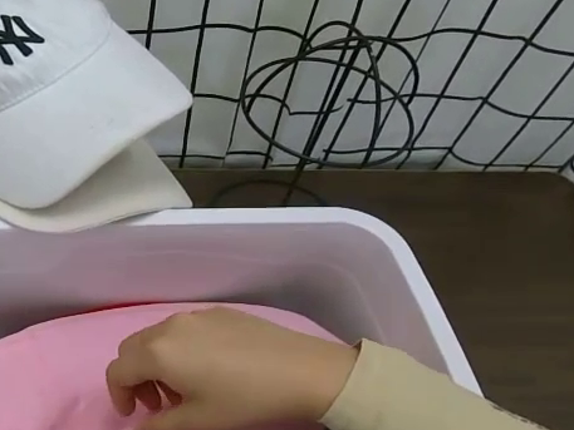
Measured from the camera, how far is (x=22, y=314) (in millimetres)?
429

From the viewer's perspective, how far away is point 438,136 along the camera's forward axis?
767mm

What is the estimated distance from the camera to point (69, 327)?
430 mm

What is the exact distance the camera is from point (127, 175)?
41.8cm

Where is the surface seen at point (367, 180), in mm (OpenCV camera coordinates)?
(89, -45, 744)

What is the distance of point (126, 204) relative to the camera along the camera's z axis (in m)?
0.391

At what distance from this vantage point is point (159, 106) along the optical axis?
373 mm

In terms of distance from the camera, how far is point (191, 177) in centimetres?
67.4

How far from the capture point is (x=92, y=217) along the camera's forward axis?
0.370 metres

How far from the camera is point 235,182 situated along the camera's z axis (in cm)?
68.1
